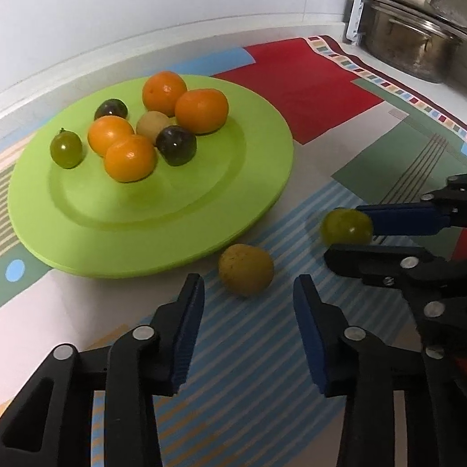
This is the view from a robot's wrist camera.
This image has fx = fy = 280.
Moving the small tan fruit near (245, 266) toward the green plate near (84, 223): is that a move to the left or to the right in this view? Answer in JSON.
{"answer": "left"}
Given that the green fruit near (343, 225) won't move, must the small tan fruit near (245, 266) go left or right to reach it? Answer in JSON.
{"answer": "right"}
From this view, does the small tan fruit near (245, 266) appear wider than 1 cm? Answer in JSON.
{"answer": true}
